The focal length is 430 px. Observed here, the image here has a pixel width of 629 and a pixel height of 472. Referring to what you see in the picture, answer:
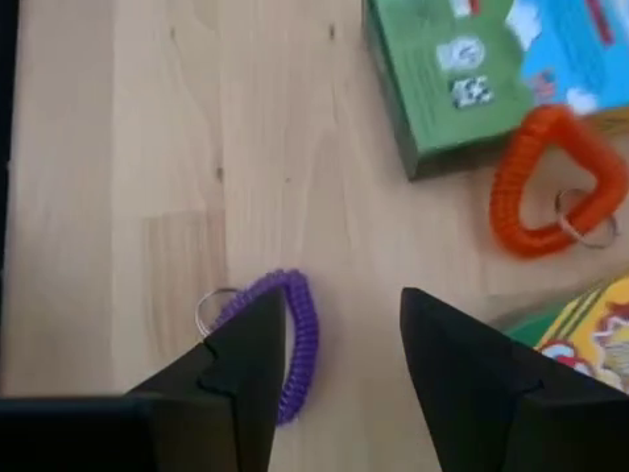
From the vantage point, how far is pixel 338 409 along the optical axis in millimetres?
152

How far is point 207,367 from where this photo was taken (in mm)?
64

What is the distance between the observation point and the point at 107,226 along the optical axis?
0.563ft

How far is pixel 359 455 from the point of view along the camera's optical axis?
14.8 centimetres

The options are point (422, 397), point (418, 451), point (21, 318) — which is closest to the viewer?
point (422, 397)

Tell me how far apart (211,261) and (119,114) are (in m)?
0.077

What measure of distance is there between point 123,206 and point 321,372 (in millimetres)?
103

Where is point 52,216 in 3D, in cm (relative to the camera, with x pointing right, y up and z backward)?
(-10.9, 0.8, -17.5)

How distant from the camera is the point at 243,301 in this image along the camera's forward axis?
160 mm

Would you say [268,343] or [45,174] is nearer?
[268,343]

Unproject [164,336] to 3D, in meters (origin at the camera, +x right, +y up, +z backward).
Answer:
(-0.057, -0.038, -0.162)

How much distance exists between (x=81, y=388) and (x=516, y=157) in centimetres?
17.6

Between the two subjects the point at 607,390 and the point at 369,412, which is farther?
the point at 369,412

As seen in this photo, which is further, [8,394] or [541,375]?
[8,394]

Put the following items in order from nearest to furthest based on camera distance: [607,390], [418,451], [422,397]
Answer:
[607,390]
[422,397]
[418,451]

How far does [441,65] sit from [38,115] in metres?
0.168

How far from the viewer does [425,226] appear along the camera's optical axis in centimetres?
16.1

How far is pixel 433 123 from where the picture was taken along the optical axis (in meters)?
0.139

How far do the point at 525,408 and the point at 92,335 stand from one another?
157 mm

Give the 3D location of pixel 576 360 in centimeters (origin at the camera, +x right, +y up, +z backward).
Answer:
(7.5, -3.6, -12.3)

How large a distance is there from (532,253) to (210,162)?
4.96 inches

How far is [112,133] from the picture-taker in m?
0.179

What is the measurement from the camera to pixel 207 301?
0.163 metres
